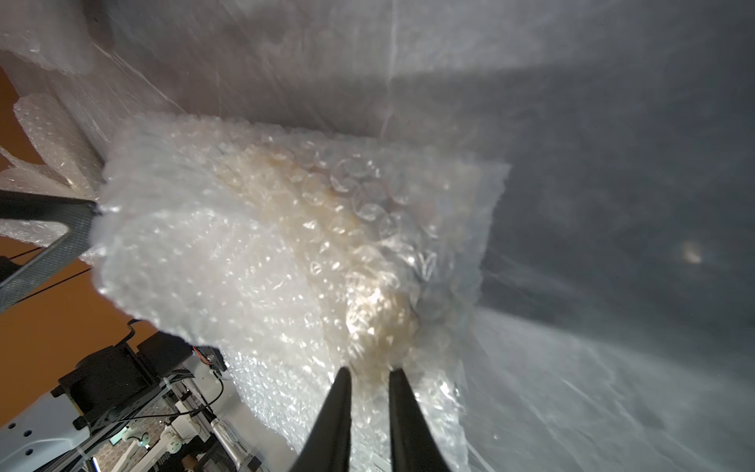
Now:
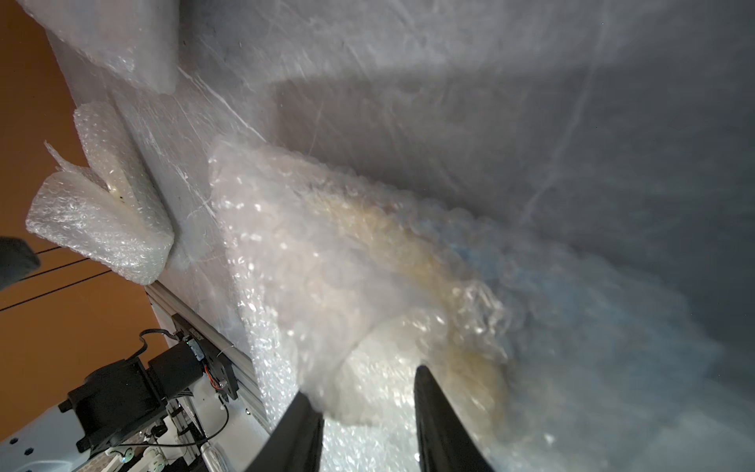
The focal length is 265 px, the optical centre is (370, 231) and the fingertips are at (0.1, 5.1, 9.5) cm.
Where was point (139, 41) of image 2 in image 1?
[36, 21]
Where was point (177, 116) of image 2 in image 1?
[109, 98]
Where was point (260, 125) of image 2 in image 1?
[176, 96]
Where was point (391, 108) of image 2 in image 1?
[268, 61]
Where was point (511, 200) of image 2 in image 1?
[369, 134]
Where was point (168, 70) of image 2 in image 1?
[79, 49]
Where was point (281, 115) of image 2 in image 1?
[189, 82]
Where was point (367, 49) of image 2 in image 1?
[237, 5]
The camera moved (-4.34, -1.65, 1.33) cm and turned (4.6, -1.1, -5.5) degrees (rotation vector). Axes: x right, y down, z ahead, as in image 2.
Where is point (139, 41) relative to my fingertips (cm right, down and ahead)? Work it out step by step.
In image 1: (36, 21)
Lens distortion: small
With the camera's turn undone = (36, 21) rotated by (-4.6, 1.1, 5.5) degrees = (87, 30)
Shift in x = 87 - 139 = -52 px
Pixels from centre = 87 - 370 = -283 px
Depth = (focal length × move right - pixels from centre × move ahead) / shift = (265 × (-4.34) - (-283) × 1.33) / (-52) = (-1150.1 - (-376.39)) / (-52) = -773.71 / (-52) = 14.9 cm
Right of the camera ≈ -13.0 cm
Down from the camera ≈ -10.0 cm
Offset = (right, down, depth) - fingertips = (-13.0, -10.0, 14.9) - (0.1, 5.1, 9.5) = (-13.1, -15.1, 5.4) cm
Is that point where the fingertips would close? no
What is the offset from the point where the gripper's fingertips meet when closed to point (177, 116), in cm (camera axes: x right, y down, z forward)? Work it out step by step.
In image 1: (109, 98)
Lens distortion: small, but non-square pixels can throw off triangulation
Depth by eye ≈ 22.1 cm
Right of the camera ≈ -16.1 cm
Down from the camera ≈ -9.0 cm
Offset = (right, down, depth) - fingertips = (-16.1, -9.0, 22.1) - (0.1, 5.1, 9.5) = (-16.2, -14.1, 12.6) cm
Is that point where the fingertips would close? no
